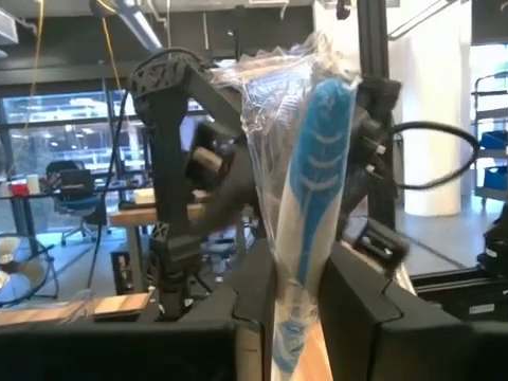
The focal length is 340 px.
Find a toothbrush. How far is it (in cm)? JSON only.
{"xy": [315, 176], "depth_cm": 7.2}
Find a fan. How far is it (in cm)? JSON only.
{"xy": [7, 268], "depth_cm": 275.9}
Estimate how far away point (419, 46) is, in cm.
407.1
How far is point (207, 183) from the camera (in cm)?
28.4
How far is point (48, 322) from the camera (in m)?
0.61
